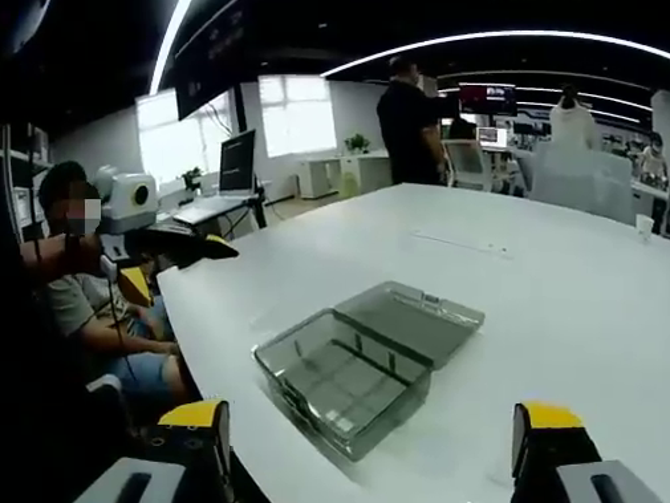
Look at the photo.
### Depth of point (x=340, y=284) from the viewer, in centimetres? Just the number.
50.7

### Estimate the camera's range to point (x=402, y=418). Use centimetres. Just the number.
22.4

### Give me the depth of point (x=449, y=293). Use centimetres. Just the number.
42.1

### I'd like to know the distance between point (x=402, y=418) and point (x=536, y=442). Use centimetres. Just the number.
19.8

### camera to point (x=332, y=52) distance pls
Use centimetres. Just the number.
412.0

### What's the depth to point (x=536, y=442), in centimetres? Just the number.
5.4

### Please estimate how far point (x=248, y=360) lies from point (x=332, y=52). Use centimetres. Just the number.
531.7

